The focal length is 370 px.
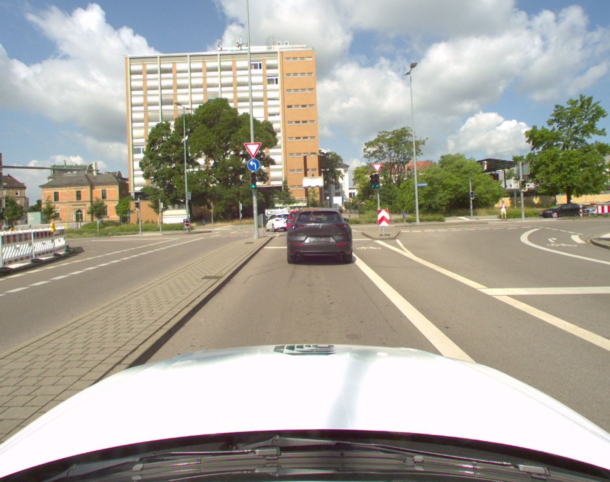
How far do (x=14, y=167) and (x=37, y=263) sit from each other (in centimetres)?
1564

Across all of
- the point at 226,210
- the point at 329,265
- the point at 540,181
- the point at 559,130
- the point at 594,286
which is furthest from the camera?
the point at 226,210

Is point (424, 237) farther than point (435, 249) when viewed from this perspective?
Yes

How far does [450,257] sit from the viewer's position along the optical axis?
11107 millimetres

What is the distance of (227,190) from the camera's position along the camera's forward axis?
5438 cm

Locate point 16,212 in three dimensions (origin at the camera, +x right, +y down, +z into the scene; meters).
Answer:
(-51.37, -5.11, 64.83)

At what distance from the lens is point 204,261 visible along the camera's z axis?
33.1ft

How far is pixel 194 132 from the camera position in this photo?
2167 inches

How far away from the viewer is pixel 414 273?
8.63 m

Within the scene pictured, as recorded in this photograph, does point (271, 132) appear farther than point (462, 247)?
Yes

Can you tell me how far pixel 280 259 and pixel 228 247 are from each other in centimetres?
348

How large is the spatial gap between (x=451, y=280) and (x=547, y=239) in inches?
408

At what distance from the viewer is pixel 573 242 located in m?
14.1

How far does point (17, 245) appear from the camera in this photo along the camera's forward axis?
11767 mm

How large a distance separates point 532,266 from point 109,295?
9.36 metres

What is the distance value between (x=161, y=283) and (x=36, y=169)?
24.5m

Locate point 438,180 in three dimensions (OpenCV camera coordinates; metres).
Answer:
(16.52, -7.49, 45.72)

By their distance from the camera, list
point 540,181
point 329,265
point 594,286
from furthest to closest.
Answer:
point 540,181, point 329,265, point 594,286

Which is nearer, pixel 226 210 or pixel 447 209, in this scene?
pixel 447 209

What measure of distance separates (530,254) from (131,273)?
1134 cm

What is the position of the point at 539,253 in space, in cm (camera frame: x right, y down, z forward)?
(716, 34, 1156)

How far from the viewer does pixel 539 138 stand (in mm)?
52729

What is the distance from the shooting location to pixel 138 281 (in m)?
8.22
